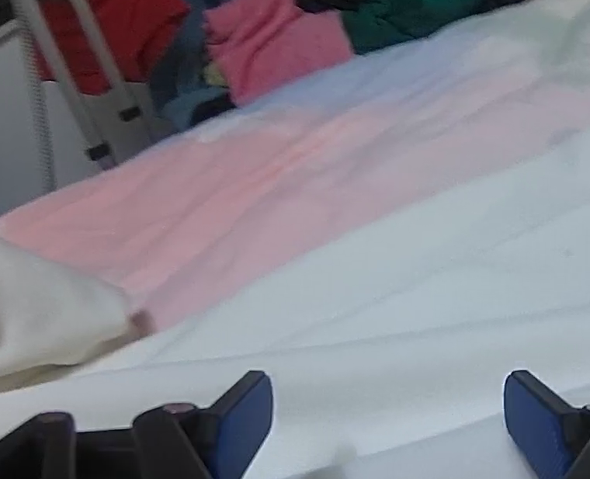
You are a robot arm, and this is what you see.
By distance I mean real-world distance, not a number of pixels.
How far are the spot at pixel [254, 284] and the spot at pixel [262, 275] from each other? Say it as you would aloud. nine millimetres
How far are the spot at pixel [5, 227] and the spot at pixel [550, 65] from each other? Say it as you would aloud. five hundred forty millimetres
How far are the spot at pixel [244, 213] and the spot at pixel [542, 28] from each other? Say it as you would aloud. three hundred forty-five millimetres
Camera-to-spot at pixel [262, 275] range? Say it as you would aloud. three hundred forty-seven millimetres
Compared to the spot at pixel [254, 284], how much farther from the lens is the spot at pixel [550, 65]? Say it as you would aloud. one hundred eight millimetres
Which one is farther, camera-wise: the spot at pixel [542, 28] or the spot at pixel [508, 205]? the spot at pixel [542, 28]
